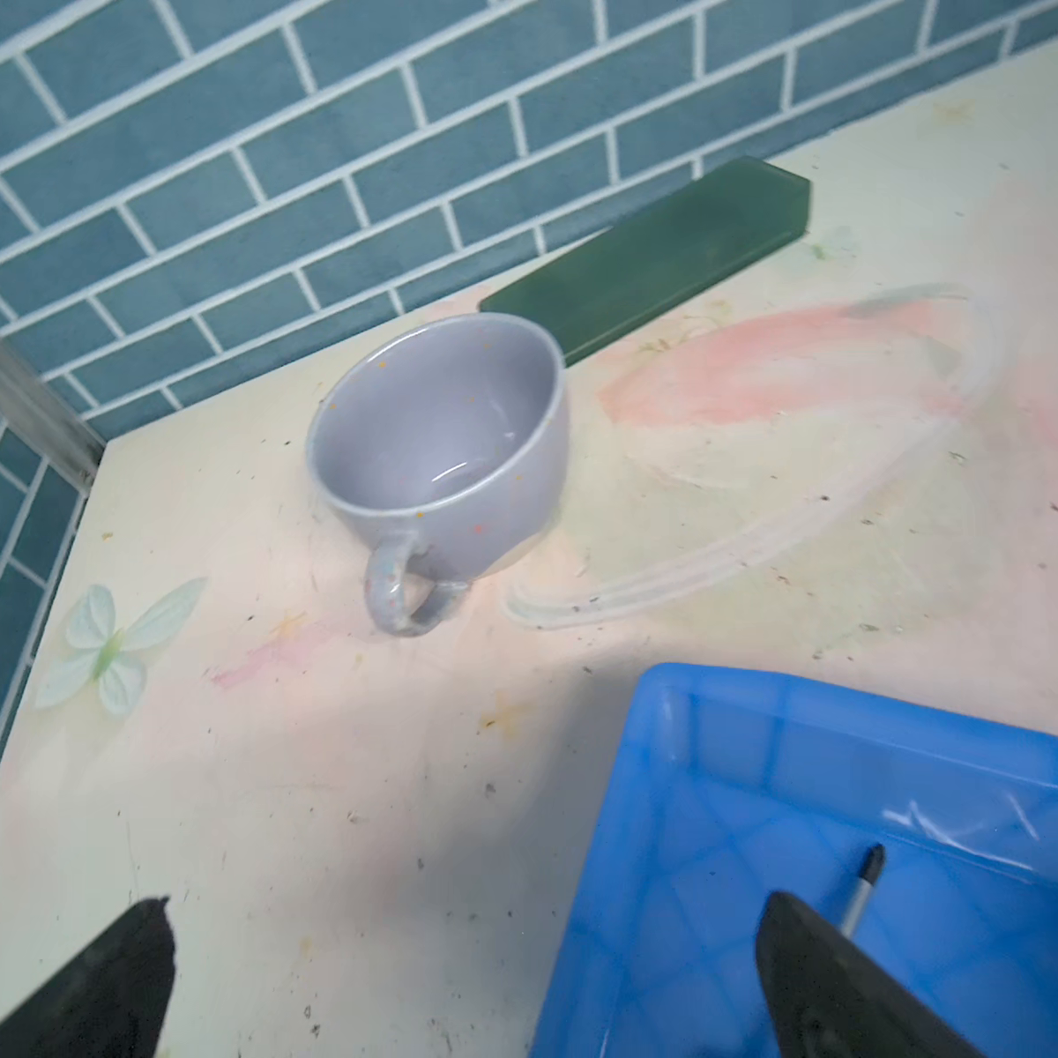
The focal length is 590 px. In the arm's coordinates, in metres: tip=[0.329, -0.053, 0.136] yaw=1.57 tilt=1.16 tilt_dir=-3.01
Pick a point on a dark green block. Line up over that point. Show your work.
Dark green block: pixel (737, 214)
Where the gripper would land: (537, 970)
Offset right in the picture ≈ 0.150 m
Offset up in the picture ≈ 0.355 m
Picture right, in the arm's axes = (cos(yaw), sin(yaw)) = (cos(1.57), sin(1.57)) = (0.001, 1.000)
Picture up, in the arm's axes = (-sin(yaw), cos(yaw)) = (-1.000, 0.001)
Move = offset right * picture right + offset up * picture up = 0.150 * (0.001, 1.000) + 0.355 * (-1.000, 0.001) = (-0.355, 0.150) m
Target = tip + move = (0.329, -0.053) + (-0.355, 0.150) = (-0.026, 0.097) m
Length of the move = sqrt((-0.355)^2 + 0.150^2) = 0.385 m
Lined up already (within 0.02 m)? 0.385 >= 0.02, so no
